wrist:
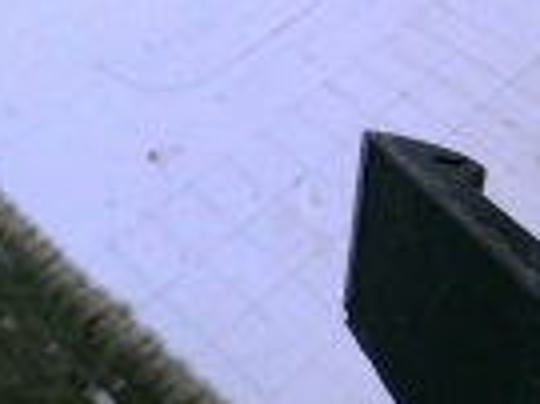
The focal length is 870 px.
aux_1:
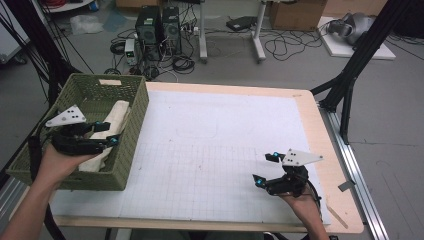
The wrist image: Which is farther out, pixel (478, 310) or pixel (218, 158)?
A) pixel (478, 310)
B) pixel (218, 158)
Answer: B
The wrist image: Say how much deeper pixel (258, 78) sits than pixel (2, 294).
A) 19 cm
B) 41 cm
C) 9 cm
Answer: A
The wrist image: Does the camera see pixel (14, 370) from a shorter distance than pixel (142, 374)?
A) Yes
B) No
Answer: B
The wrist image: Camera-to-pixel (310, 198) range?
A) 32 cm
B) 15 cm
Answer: A
